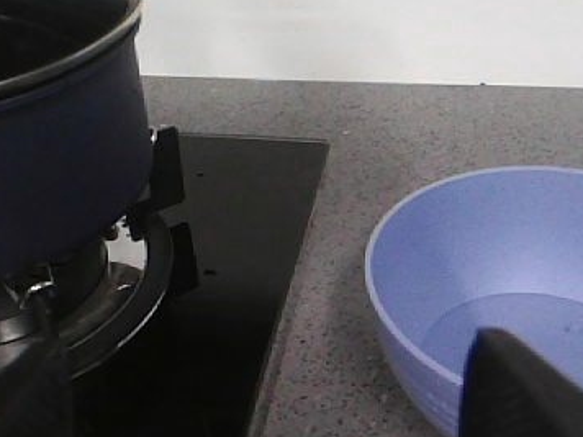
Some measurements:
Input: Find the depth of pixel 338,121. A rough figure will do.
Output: That's 22 in.
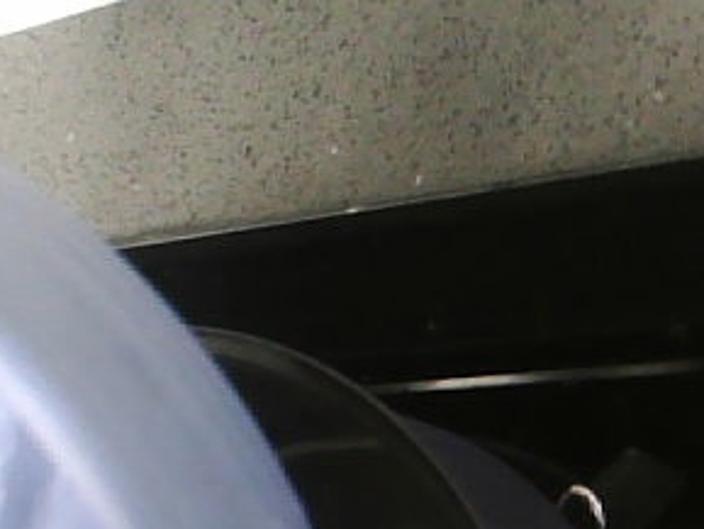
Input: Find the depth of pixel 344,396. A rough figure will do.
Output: That's 8 in.
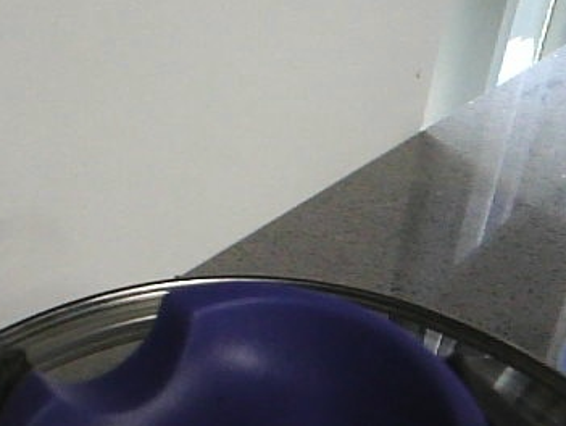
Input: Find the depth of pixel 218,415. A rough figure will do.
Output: That's 4 in.
